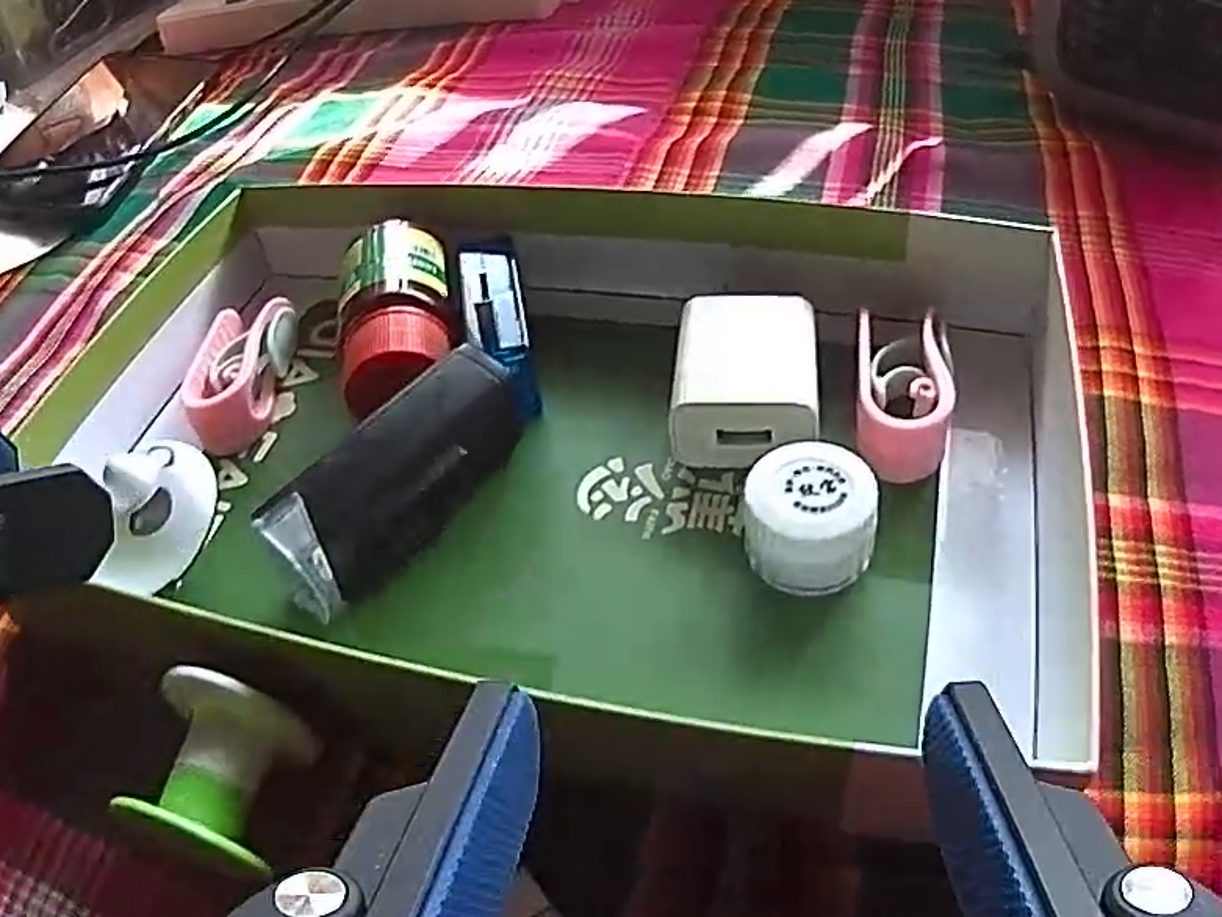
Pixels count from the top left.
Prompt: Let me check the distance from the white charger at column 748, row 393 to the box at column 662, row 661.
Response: 2.4 inches

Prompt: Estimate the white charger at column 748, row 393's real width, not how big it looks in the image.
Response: 1.3 inches

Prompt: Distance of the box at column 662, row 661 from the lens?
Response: 7.4 inches

